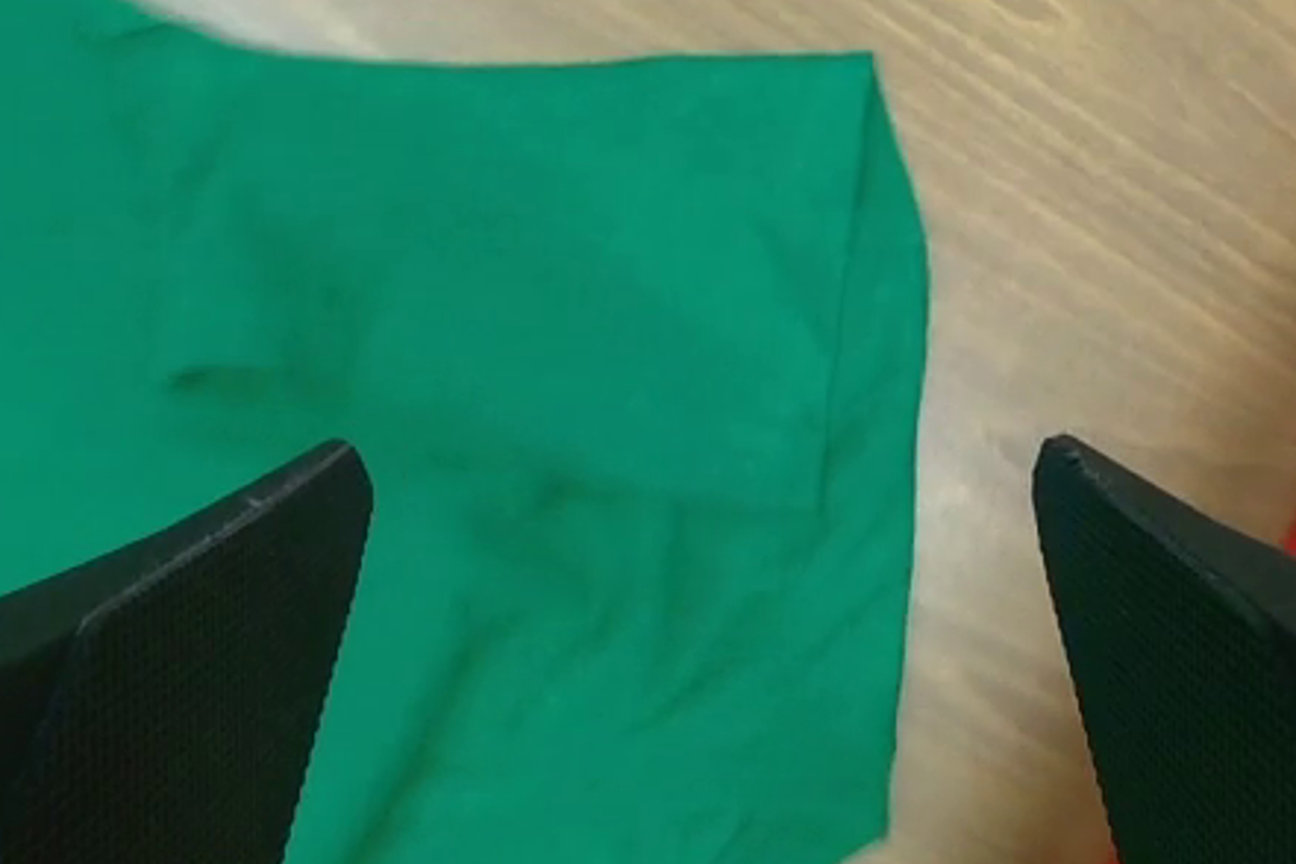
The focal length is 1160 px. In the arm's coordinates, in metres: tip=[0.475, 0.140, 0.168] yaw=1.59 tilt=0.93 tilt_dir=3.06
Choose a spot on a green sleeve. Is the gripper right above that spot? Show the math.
Green sleeve: at (442, 339)
Going straight down, the gripper lands at: (641, 421)
Error right in the picture ≈ -0.050 m
Error up in the picture ≈ 0.021 m
Picture right, in the arm's axes = (cos(yaw), sin(yaw)) = (cos(1.59), sin(1.59)) = (-0.019, 1.000)
Picture up, in the arm's axes = (-sin(yaw), cos(yaw)) = (-1.000, -0.019)
Move = error right × picture right + error up × picture up = -0.050 × (-0.019, 1.000) + 0.021 × (-1.000, -0.019) = (-0.020, -0.050) m
Goal = tip + move = (0.475, 0.140) + (-0.020, -0.050) = (0.455, 0.090) m
Length of the move = √((-0.020)² + (-0.050)²) = 0.054 m
Lined up (within 0.02 m)? 0.054 ≥ 0.02, so no
